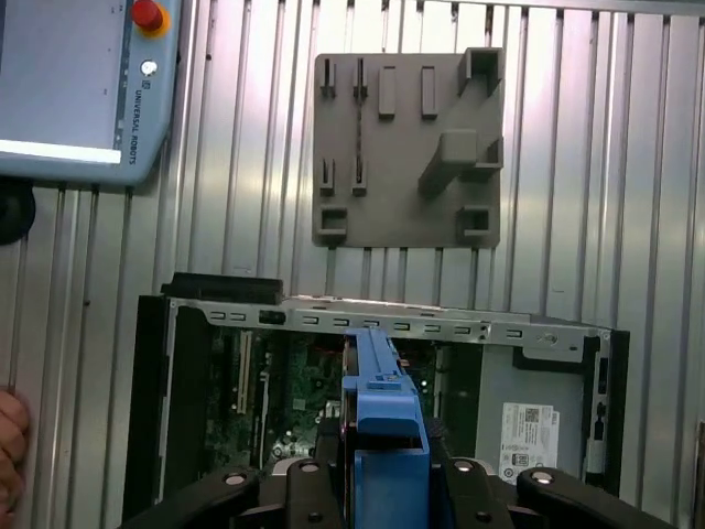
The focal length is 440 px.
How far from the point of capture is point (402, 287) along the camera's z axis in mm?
489

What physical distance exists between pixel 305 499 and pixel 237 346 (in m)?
0.395

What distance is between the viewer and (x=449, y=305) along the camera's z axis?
487 millimetres

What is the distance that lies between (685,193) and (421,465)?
526 mm

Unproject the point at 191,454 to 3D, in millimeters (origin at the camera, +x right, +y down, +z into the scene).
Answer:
(-153, 176, 416)

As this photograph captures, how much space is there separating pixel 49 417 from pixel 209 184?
1.078 feet

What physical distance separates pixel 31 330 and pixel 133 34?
353 mm

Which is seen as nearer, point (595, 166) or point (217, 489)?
point (217, 489)

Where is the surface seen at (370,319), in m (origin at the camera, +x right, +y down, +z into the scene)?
(0.015, 0.035, 0.317)

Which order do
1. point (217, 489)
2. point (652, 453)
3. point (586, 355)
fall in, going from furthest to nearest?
point (652, 453) > point (586, 355) > point (217, 489)

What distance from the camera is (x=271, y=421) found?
1.391 ft

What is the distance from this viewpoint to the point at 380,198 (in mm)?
486

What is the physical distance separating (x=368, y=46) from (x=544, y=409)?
421 mm

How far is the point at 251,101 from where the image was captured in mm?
501

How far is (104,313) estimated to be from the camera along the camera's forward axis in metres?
0.501

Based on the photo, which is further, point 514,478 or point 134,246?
point 134,246

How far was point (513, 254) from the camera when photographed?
48.8 centimetres

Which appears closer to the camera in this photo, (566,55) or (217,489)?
(217,489)

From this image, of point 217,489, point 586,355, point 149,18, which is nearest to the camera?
point 217,489

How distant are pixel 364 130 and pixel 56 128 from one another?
0.336 meters

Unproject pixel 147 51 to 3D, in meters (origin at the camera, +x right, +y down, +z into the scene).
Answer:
(-0.218, -0.235, 0.462)

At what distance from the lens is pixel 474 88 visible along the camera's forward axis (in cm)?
48.5

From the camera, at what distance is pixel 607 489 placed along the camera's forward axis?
312mm
